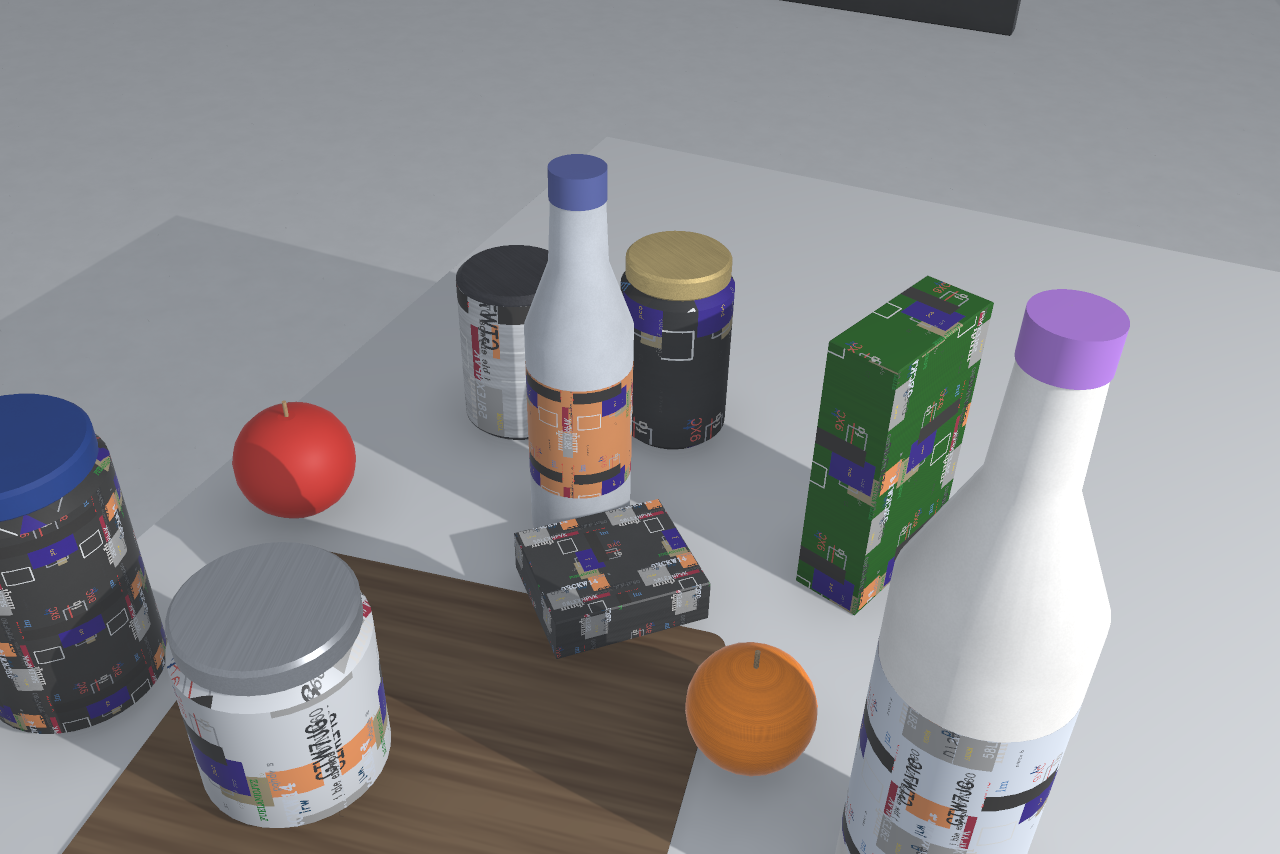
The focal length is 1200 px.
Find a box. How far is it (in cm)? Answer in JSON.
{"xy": [888, 435], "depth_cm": 59.8}
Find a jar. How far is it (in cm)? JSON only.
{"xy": [279, 683], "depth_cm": 49.8}
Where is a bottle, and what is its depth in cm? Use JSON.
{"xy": [994, 614], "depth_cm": 39.4}
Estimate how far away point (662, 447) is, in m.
0.786
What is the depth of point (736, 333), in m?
0.908
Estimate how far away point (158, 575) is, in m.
0.687
